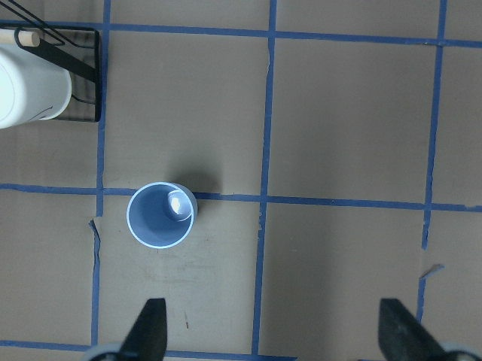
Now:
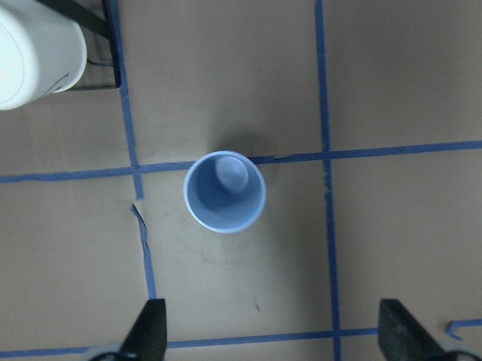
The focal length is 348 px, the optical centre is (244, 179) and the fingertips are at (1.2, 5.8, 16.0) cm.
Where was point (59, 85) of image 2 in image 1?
[44, 114]
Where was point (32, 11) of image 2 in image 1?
[29, 59]
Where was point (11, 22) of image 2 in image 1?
[11, 65]
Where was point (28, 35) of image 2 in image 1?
[22, 76]
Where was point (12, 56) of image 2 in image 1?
[7, 89]
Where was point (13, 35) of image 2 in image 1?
[10, 74]
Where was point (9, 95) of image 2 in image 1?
[1, 117]
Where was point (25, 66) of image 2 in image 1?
[15, 97]
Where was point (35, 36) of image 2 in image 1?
[27, 77]
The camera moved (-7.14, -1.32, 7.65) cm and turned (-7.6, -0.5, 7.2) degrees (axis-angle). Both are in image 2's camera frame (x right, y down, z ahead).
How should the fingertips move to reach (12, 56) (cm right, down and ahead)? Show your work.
Same point in image 1: (7, 89)
Lens distortion: small
With the camera's turn undone = (7, 89) rotated by (7.6, 0.5, -7.2) degrees = (-10, 70)
Disparity in x = -10 - 12 = -22 px
Pixels from centre = -10 - 244 = -254 px
Depth = (focal length · move right - pixels from centre · move ahead) / disparity = (348 · (-7.14) - (-254) · 7.65) / (-22) = (-2484.72 - (-1943.1)) / (-22) = -541.62 / (-22) = 24.6 cm
Right of the camera = (x - centre x) · depth / focal length = (12 - 244) · 24.6 / 348 = -16.4 cm
Down from the camera = (y - centre y) · depth / focal length = (56 - 179) · 24.6 / 348 = -8.7 cm
From the fingertips = (right, down, depth) - fingertips = (-16.4, -8.7, 24.6) - (1.2, 5.8, 16.0) = (-17.6, -14.5, 8.6) cm
Between the fingers? no
